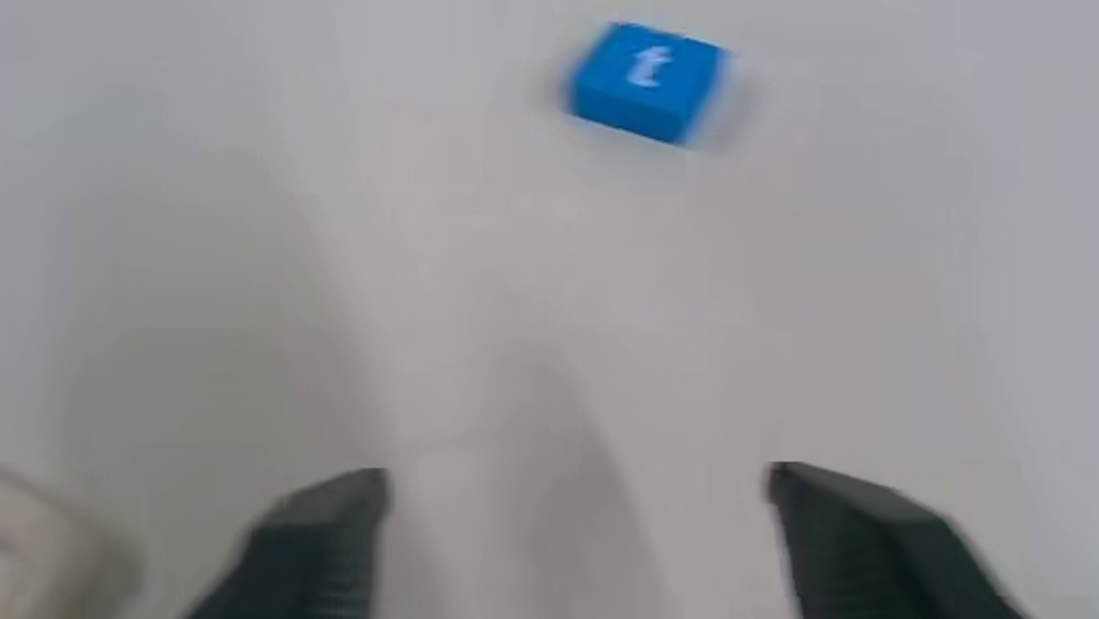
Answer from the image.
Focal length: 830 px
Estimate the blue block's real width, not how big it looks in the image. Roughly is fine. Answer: I'd say 3 cm.
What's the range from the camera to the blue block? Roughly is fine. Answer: About 20 cm from the camera.
